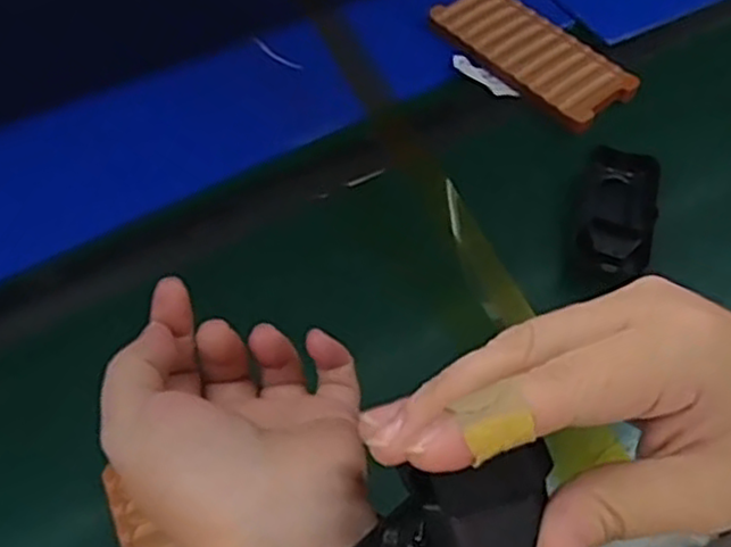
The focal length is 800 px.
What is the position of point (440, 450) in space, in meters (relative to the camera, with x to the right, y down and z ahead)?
(0.019, 0.044, 0.200)

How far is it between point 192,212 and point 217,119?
0.14 meters

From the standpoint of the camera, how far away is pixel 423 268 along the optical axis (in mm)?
554

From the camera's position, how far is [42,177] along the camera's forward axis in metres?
0.66

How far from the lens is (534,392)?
0.20 metres

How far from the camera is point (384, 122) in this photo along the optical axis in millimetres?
609

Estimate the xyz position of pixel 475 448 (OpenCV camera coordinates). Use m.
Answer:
(0.027, 0.043, 0.198)

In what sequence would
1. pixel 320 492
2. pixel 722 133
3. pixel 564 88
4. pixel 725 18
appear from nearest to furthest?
pixel 320 492 < pixel 564 88 < pixel 725 18 < pixel 722 133

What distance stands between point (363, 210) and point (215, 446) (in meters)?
0.34

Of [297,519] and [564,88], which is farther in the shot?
[564,88]

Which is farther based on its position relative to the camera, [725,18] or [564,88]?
[725,18]

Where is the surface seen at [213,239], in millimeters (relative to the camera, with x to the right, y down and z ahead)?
(-106, -24, 559)

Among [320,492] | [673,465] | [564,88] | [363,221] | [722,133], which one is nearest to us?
[673,465]

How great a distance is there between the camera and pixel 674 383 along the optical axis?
0.20m

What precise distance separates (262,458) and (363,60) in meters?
0.43

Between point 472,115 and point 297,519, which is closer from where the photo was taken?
point 297,519

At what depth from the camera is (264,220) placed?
0.57 m

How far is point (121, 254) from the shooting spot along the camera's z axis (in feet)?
1.78

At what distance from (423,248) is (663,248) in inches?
15.47

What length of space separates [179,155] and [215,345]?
40.2 centimetres

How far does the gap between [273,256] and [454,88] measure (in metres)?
0.21

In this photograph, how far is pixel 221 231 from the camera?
1.845ft

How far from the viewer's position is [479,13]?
689 mm
